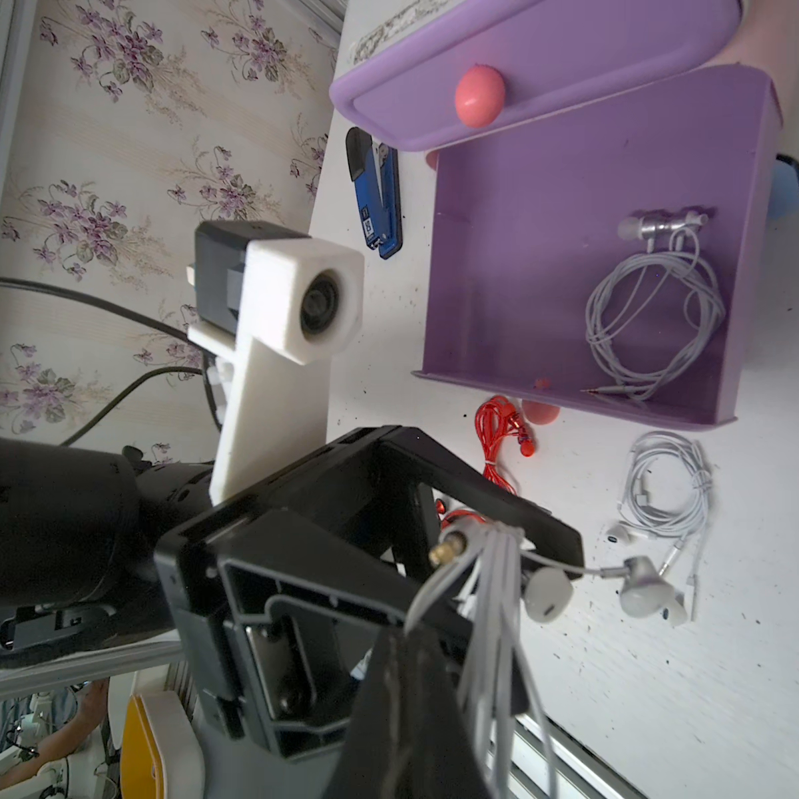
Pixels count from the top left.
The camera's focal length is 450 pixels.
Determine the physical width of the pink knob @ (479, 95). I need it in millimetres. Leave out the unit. 23
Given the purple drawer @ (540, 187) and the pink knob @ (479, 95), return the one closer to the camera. pink knob
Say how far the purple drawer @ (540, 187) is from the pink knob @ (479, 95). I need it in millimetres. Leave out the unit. 121
